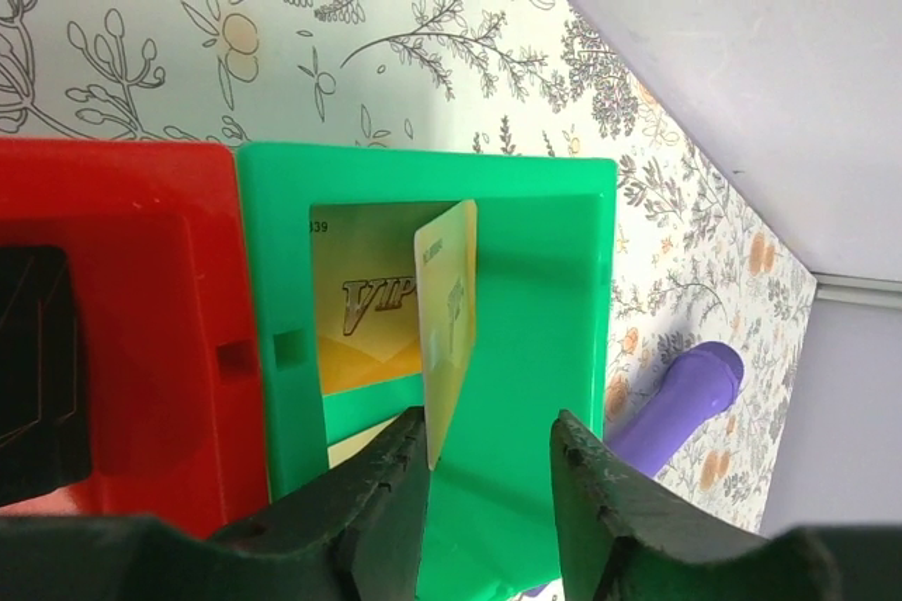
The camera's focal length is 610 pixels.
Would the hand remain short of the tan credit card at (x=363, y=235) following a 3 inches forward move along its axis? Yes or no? no
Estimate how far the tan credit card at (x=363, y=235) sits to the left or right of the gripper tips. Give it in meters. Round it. left: 0.03
